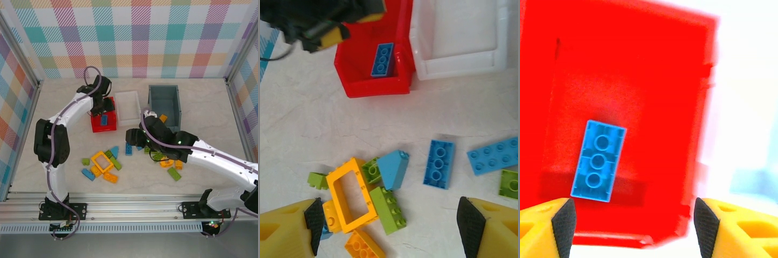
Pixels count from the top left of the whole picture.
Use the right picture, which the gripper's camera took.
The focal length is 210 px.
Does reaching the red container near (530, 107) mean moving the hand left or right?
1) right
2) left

2

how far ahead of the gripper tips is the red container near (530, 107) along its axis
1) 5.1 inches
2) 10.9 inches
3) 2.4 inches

3

